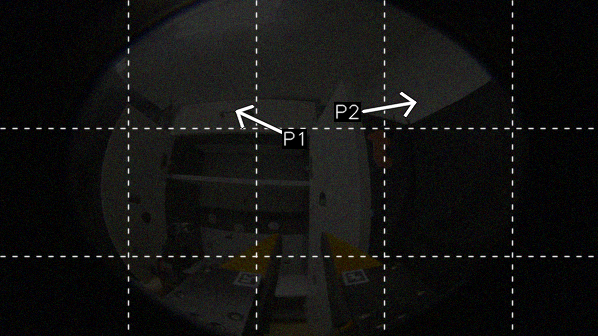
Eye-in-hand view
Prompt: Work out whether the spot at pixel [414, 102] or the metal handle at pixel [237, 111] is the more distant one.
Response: spot at pixel [414, 102]

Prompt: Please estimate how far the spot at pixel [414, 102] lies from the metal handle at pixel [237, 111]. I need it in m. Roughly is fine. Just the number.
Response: 1.47

